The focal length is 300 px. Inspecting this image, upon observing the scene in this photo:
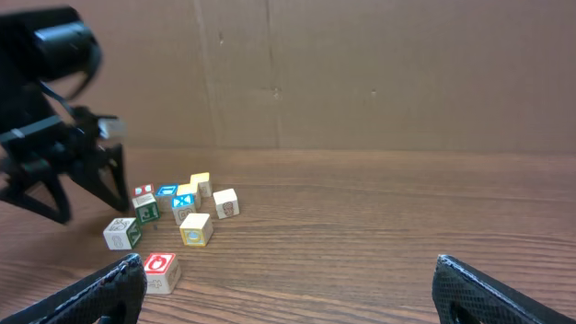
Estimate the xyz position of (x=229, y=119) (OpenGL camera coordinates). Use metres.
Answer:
(-0.129, 0.094, -0.658)

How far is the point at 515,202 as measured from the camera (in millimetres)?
424

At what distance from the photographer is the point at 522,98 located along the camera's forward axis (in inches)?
20.61

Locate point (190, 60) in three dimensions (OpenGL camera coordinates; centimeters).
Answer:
(-20.2, 21.2, -61.9)

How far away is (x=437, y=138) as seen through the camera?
58.4 cm

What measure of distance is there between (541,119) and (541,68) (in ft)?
0.298

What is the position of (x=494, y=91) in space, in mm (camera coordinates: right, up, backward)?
(368, 125, -527)

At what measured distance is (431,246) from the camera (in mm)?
358

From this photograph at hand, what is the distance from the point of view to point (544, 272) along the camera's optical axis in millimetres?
311

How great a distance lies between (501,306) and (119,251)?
424mm

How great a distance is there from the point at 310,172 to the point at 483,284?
475mm

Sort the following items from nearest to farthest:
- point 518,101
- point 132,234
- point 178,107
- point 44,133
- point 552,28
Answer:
point 44,133 → point 132,234 → point 552,28 → point 518,101 → point 178,107

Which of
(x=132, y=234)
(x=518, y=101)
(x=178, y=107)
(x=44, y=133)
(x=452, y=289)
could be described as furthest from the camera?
(x=178, y=107)

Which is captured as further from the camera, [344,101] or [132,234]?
[344,101]

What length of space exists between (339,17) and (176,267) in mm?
477

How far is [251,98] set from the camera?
62.7 cm

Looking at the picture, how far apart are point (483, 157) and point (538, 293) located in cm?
31.8

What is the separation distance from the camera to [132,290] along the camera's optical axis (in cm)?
8.7

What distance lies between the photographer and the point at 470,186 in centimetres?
46.8

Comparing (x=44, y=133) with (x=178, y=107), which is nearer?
(x=44, y=133)

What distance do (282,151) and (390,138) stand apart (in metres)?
0.225

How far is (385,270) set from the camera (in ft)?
1.079

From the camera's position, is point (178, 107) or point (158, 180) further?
point (178, 107)
